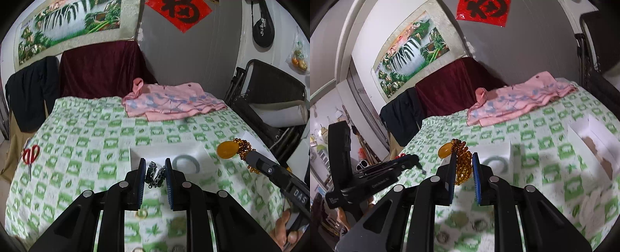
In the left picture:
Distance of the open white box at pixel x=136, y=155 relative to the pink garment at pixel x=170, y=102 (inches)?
Approx. 12.3 inches

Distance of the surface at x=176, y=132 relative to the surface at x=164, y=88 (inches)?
Approx. 16.3 inches

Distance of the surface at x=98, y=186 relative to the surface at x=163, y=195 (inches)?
Approx. 5.5 inches

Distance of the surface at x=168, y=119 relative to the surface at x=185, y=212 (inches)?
Approx. 12.4 inches

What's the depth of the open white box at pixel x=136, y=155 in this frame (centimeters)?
Approx. 28.2 centimeters

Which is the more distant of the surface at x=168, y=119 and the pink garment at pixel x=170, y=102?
The pink garment at pixel x=170, y=102

